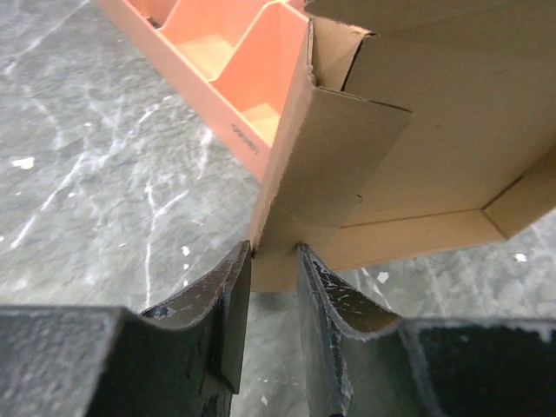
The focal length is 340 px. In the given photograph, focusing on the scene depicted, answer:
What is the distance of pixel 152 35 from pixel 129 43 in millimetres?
69

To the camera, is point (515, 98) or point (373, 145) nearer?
point (373, 145)

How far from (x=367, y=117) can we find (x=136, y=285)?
0.164 metres

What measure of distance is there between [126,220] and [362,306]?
0.609 ft

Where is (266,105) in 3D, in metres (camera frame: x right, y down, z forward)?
(-0.010, -0.094, 0.304)

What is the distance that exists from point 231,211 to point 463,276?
0.166 meters

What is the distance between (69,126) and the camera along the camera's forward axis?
0.864 feet

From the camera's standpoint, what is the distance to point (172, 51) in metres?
0.269

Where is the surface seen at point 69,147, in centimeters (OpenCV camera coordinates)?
(-15.5, -4.7, 25.2)

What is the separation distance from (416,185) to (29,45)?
36.1cm

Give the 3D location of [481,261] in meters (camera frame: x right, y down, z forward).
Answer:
(0.146, 0.036, 0.240)

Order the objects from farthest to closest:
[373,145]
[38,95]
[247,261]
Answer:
[38,95] > [247,261] > [373,145]

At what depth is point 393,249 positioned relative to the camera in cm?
20.8

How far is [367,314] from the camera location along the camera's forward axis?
0.076 metres

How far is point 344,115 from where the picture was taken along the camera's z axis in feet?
0.316

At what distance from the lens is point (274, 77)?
28.1 centimetres

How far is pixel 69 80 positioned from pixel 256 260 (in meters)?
0.265

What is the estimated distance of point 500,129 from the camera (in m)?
0.158

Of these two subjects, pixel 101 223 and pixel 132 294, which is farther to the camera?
pixel 101 223

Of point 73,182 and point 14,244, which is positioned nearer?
point 14,244

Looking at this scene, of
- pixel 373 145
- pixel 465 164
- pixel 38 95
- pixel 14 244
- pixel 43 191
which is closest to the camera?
pixel 373 145

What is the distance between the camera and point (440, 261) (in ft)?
0.775

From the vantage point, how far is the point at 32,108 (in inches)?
10.61
